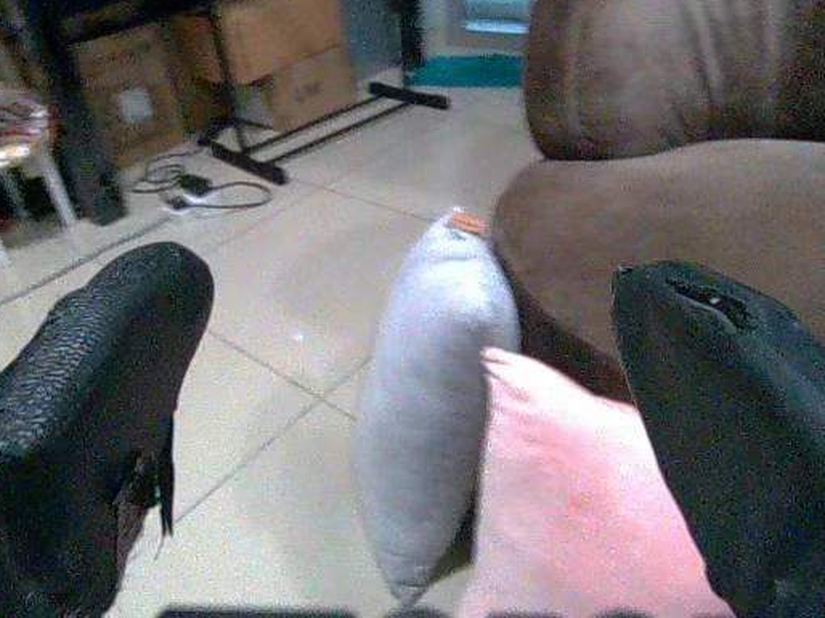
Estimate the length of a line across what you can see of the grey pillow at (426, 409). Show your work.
Real size ~ 42.4 cm
Edges: (379, 564), (480, 236)
Apparent size = sqrt((480 - 379)**2 + (564 - 236)**2) = 343 px
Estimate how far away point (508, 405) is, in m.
0.588
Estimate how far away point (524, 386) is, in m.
0.585
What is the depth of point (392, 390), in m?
0.737
